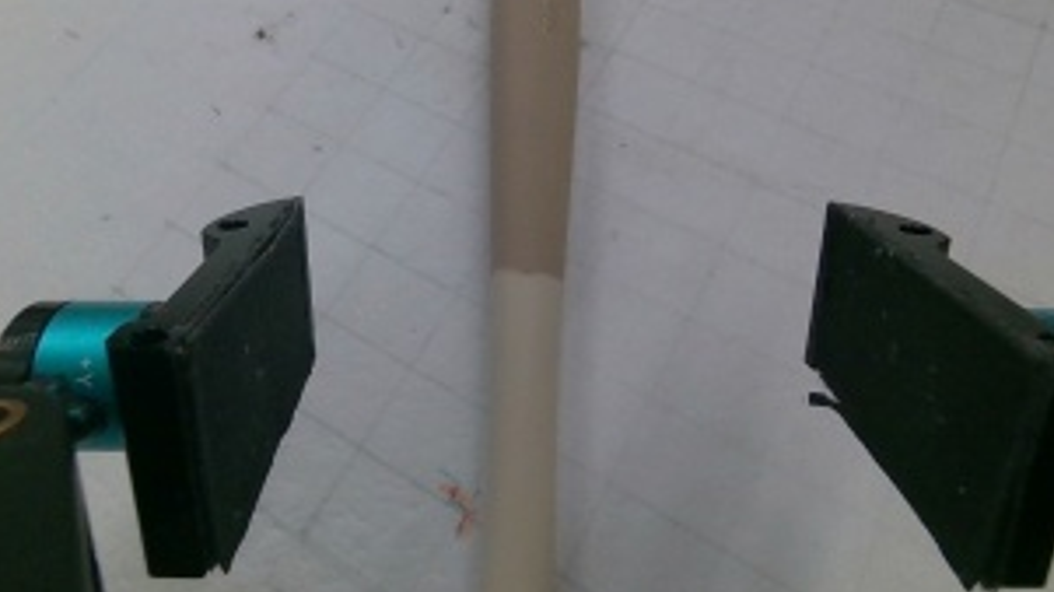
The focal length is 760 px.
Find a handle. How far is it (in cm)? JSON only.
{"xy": [534, 110], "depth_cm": 18.4}
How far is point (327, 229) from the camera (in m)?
0.18
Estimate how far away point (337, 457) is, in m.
0.16
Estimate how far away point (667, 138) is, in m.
0.19
